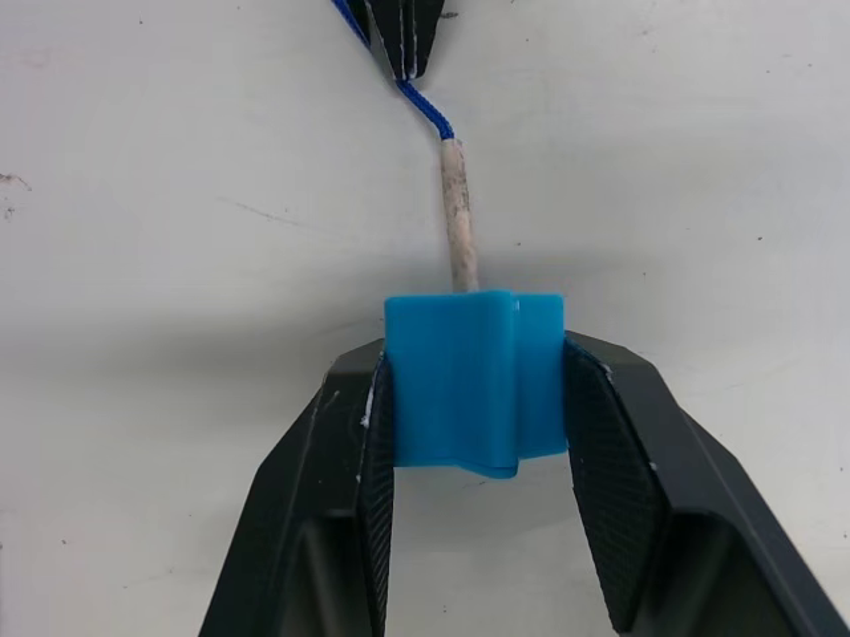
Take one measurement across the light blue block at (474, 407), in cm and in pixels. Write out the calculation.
Physical span ≈ 3.0 cm
Edges: (473, 292), (476, 473)
Span in the image = √((476 − 473)² + (473 − 292)²) = 181 px
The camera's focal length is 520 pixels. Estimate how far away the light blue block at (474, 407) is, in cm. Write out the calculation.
Depth = focal length × physical span / span in the image = 520 × 3.0 / 181 = 8.6 cm
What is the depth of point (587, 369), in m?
0.078
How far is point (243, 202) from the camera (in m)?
0.112
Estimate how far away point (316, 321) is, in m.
0.112
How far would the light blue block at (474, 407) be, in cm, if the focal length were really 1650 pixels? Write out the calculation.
Depth = focal length × physical span / span in the image = 1650 × 3.0 / 181 = 27.3 cm
